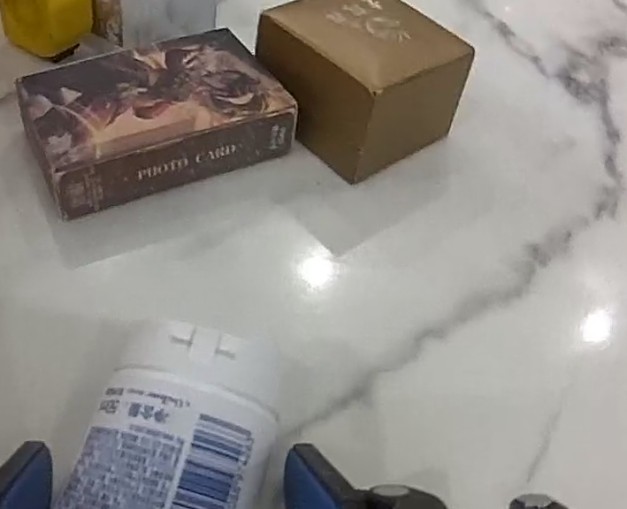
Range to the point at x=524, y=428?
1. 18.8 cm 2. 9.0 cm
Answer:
1
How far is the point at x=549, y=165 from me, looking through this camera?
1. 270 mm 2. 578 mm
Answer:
1
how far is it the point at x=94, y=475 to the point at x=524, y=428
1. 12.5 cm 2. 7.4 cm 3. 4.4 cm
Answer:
1
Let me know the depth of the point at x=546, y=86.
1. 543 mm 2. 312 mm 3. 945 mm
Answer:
2
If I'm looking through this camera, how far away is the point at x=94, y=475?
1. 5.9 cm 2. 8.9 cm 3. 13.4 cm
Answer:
3
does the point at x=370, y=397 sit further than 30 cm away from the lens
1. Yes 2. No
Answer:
2
